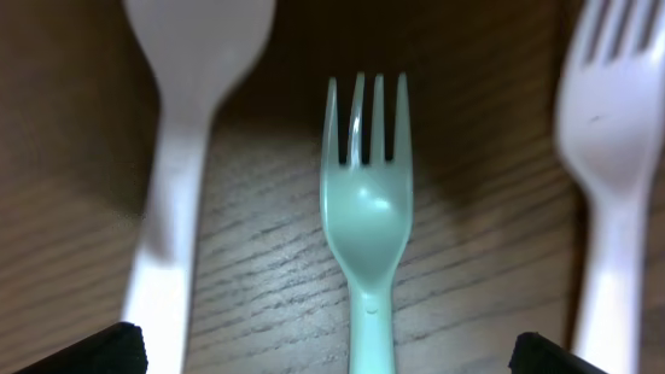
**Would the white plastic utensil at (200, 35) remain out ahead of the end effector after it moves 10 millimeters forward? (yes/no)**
Yes

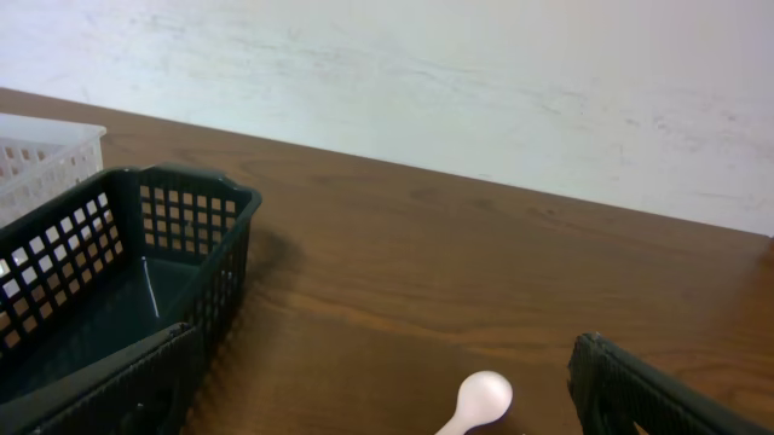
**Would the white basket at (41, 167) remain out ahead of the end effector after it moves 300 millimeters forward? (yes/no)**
No

